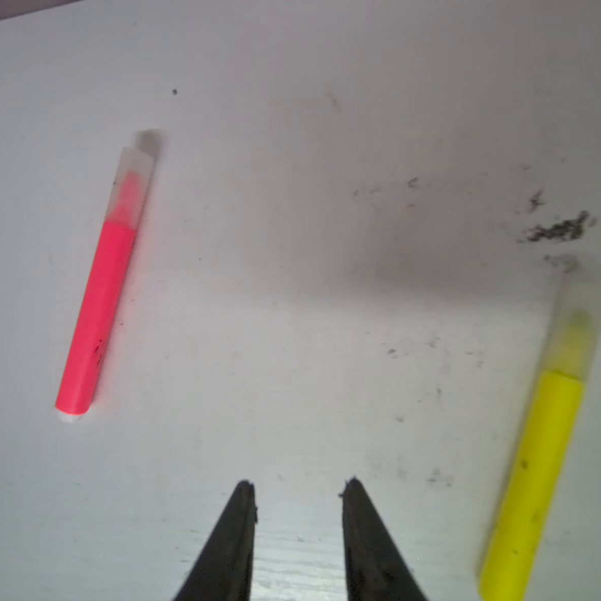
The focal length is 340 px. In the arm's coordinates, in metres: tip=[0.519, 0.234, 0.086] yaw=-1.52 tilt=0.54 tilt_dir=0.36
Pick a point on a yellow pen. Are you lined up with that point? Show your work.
Yellow pen: pixel (584, 298)
Where the gripper would land: (326, 424)
Error right in the picture ~ 0.109 m
Error up in the picture ~ 0.056 m
Picture right, in the arm's axes = (cos(yaw), sin(yaw)) = (cos(-1.52), sin(-1.52)) = (0.051, -0.999)
Picture up, in the arm's axes = (-sin(yaw), cos(yaw)) = (0.999, 0.051)
Move = error right * picture right + error up * picture up = 0.109 * (0.051, -0.999) + 0.056 * (0.999, 0.051) = (0.062, -0.106) m
Target = tip + move = (0.519, 0.234) + (0.062, -0.106) = (0.581, 0.128) m
Length of the move = sqrt(0.062**2 + (-0.106)**2) = 0.123 m
Lined up (within 0.02 m)? 0.123 >= 0.02, so no
